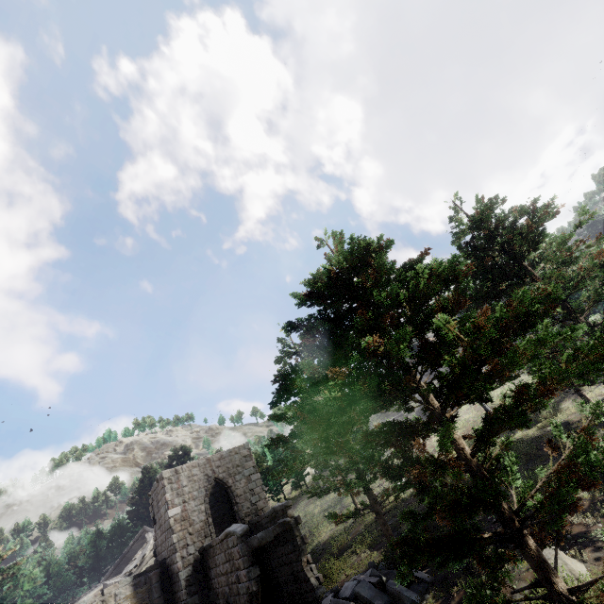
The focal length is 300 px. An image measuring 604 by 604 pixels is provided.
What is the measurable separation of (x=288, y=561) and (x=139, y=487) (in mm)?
43055

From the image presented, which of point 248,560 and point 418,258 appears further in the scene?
point 248,560

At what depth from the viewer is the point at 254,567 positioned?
1260cm

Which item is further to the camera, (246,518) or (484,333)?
(246,518)

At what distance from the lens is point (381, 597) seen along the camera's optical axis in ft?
33.4

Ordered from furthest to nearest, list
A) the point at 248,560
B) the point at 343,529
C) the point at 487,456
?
the point at 343,529 → the point at 248,560 → the point at 487,456

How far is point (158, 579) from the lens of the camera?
16953 mm

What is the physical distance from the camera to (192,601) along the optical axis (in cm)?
1533

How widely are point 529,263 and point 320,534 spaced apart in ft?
79.8

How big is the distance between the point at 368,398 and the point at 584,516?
9799 mm

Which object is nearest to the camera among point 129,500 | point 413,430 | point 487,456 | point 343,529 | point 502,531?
point 502,531

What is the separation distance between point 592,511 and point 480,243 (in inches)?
407

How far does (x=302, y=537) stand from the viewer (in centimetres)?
1518

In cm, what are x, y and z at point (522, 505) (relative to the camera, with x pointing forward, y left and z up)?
(503, -367, -339)

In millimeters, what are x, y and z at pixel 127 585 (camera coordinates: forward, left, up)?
(16359, 9432, -15362)

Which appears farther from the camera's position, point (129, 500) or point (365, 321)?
point (129, 500)

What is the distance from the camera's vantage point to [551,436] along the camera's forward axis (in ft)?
48.5

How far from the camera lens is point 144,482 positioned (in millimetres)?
48750

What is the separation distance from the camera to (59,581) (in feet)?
141

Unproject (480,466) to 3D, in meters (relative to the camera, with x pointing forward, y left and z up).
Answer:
(5.41, -3.20, -2.95)

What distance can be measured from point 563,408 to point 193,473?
23.5 meters

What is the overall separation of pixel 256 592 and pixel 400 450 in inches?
415

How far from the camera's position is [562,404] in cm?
1925
